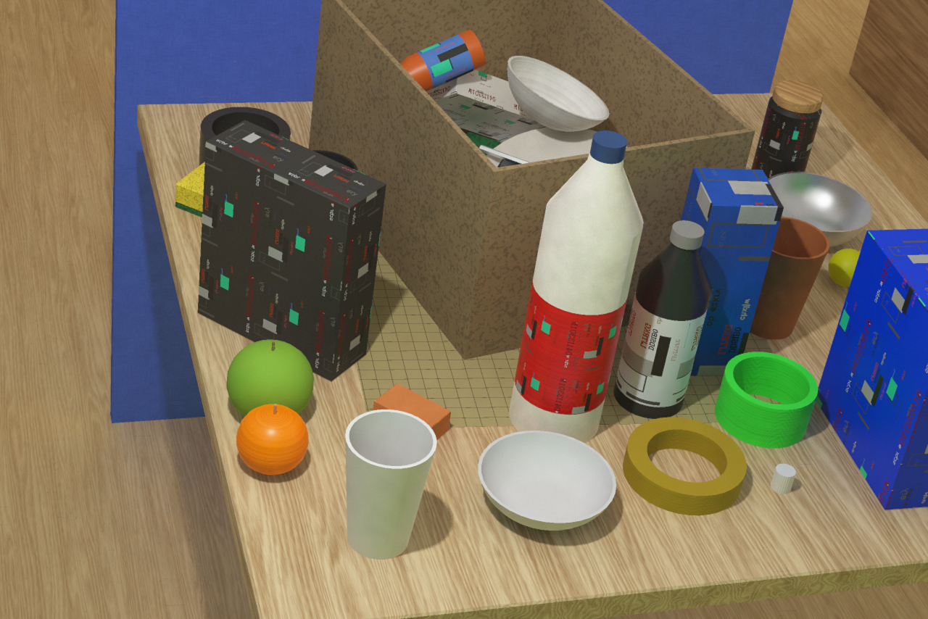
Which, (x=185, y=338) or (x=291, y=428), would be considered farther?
(x=185, y=338)

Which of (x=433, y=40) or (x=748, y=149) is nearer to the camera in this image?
(x=748, y=149)

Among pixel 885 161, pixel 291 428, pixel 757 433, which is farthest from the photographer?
pixel 885 161

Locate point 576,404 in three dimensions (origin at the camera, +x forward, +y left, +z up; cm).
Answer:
(161.2, -10.4, -8.9)

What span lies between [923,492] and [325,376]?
0.577 m

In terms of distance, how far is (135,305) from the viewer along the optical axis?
2403mm

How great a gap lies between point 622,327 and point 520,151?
0.735ft

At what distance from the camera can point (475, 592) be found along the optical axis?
1.467 metres

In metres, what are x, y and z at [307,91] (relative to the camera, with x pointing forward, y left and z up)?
(2.276, 0.205, 0.286)

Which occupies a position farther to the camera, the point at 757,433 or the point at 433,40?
the point at 433,40

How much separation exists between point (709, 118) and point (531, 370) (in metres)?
0.370

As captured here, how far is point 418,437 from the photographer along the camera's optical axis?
1.471 meters

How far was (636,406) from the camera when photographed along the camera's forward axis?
1690mm

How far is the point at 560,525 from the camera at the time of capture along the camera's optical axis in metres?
1.505

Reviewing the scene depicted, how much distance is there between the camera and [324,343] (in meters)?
1.658

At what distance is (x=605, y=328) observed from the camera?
1.568m

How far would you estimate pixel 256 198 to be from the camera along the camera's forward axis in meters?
1.623

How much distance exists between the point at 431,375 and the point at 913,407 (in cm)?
46.0

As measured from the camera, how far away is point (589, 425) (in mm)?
1638

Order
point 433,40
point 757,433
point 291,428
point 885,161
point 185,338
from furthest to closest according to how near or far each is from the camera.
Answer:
point 885,161 → point 185,338 → point 433,40 → point 757,433 → point 291,428

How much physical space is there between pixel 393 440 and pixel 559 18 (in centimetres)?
72.7

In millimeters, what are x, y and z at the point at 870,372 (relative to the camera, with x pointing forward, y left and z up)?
(1641, -385, -59)

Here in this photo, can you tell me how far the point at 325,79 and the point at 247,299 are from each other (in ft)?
1.128
